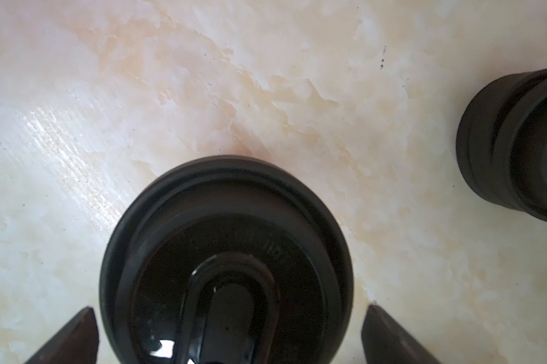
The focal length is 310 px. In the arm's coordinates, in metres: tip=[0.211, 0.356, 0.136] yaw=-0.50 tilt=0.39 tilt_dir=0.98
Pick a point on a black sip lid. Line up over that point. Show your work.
Black sip lid: pixel (225, 267)
Going straight down, the gripper lands at: (225, 323)
Error right in the picture ≈ 0.000 m
Error up in the picture ≈ 0.016 m
Picture right, in the arm's axes = (cos(yaw), sin(yaw)) = (cos(-0.50), sin(-0.50)) = (0.878, -0.479)
Picture up, in the arm's axes = (-sin(yaw), cos(yaw)) = (0.479, 0.878)
Move = error right × picture right + error up × picture up = 0.000 × (0.878, -0.479) + 0.016 × (0.479, 0.878) = (0.008, 0.014) m
Goal = tip + move = (0.211, 0.356) + (0.008, 0.014) = (0.219, 0.370) m
Distance to move = √(0.008² + 0.014²) = 0.016 m
Lined up before moving (within 0.02 m)? 0.016 < 0.02, so yes
